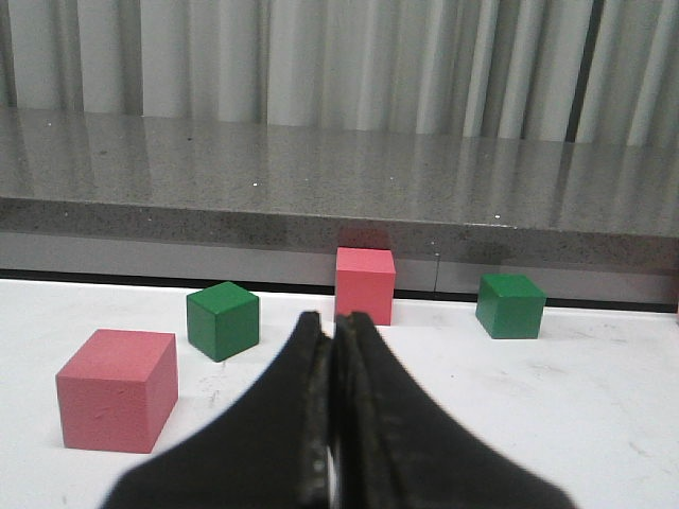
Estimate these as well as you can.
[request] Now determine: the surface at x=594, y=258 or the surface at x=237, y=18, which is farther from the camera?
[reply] the surface at x=237, y=18
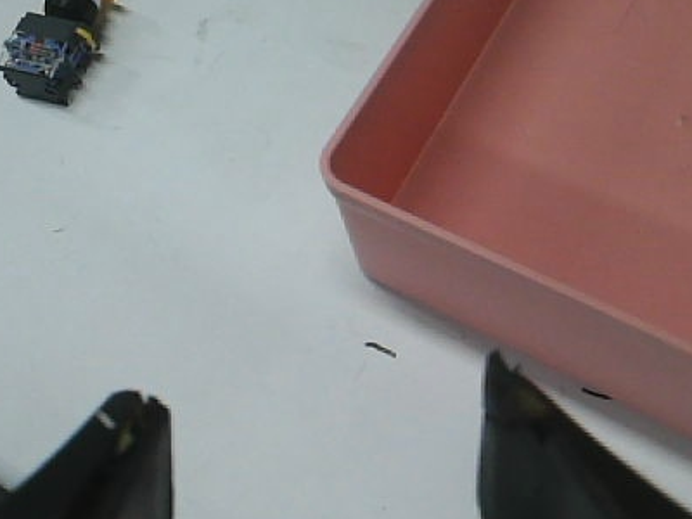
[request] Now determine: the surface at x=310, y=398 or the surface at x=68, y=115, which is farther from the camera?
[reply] the surface at x=68, y=115
